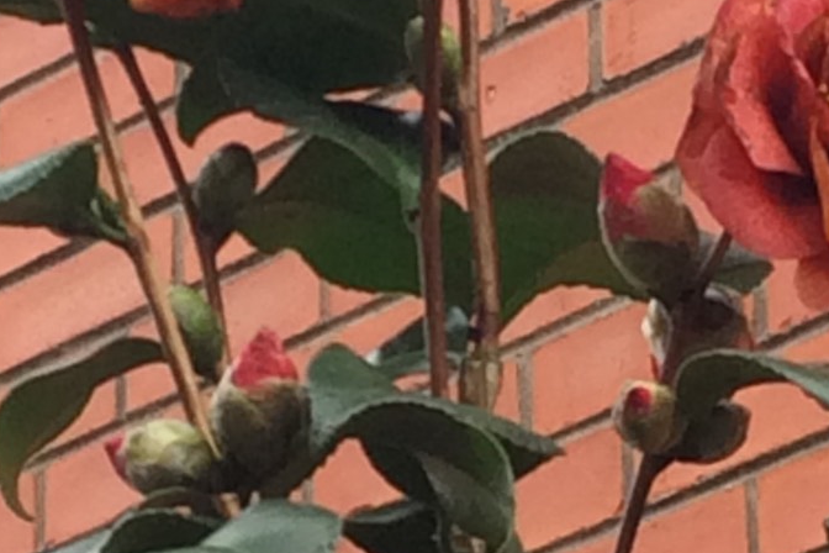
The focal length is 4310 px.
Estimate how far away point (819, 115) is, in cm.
101.3
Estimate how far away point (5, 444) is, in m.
1.133
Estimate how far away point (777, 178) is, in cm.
102.2
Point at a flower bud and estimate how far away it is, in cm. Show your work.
Location: (260, 411)
Endpoints: (255, 488), (265, 328)
Apparent span = √((265 − 255)² + (488 − 328)²) = 160 px
True span ≈ 3.8 cm
Distance from the camera = focal length × true span / apparent span = 4310 × 3.8 / 160 = 102.4 cm
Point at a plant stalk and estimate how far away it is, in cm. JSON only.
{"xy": [131, 205], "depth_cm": 110.7}
